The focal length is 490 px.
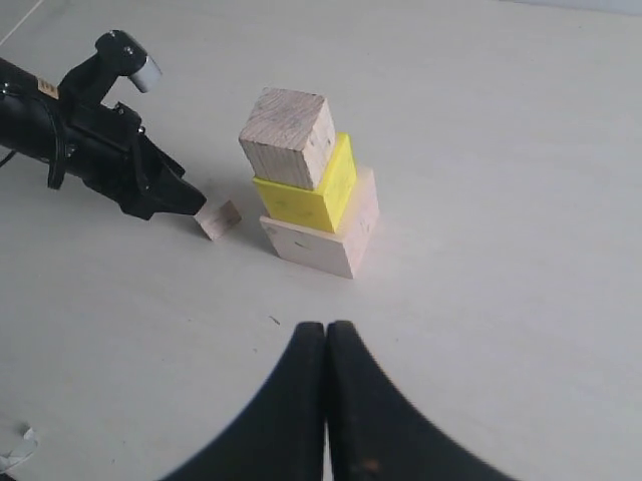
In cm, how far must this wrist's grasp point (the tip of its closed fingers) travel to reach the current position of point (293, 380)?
3.3

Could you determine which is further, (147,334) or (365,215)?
(147,334)

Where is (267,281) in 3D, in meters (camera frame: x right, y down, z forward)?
(-0.052, 0.060, 0.494)

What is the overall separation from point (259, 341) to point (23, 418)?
9.28 inches

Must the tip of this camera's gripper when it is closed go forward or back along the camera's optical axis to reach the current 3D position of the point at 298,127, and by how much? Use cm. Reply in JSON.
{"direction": "forward", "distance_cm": 21.3}

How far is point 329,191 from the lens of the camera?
0.375 m

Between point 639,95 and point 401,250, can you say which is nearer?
point 401,250

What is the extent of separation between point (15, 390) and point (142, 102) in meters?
0.375

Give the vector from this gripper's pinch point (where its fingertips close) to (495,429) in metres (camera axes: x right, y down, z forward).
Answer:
(0.136, 0.129, 0.270)

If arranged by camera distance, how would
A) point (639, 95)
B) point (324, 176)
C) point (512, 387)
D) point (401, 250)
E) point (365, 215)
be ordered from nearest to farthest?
point (324, 176), point (512, 387), point (365, 215), point (401, 250), point (639, 95)

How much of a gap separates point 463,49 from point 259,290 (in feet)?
1.234

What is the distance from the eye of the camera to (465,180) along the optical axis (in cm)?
50.7

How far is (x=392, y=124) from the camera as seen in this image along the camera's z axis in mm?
562

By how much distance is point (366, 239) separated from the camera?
1.573 ft

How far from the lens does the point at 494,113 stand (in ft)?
1.777

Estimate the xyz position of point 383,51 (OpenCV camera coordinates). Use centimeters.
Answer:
(8.1, -21.3, 62.3)

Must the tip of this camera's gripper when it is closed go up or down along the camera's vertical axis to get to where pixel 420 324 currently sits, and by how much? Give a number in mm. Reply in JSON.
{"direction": "down", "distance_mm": 59}

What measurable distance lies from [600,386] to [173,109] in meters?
0.557

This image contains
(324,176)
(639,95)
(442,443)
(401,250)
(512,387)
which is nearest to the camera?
(442,443)

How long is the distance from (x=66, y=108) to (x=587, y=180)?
466mm

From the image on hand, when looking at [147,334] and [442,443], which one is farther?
[147,334]

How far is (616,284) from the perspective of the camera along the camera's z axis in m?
0.426

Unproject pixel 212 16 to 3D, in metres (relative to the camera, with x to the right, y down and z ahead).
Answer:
(-0.157, -0.300, 0.729)

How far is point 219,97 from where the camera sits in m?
0.642

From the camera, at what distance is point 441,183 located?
510mm

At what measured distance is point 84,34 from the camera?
2.525 ft

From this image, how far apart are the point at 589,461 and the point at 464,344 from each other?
0.119 m
